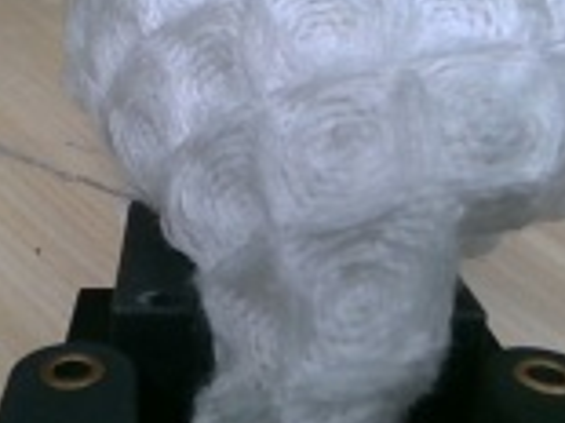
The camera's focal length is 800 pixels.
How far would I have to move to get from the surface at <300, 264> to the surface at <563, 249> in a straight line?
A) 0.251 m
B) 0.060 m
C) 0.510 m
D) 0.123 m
D
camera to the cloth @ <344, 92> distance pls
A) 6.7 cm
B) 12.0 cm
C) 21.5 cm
A
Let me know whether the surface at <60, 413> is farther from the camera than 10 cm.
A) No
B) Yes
A
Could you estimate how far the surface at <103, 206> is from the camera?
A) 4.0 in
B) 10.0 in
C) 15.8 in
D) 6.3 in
D
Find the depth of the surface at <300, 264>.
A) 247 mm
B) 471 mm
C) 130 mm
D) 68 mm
D
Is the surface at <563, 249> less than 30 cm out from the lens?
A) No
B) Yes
B
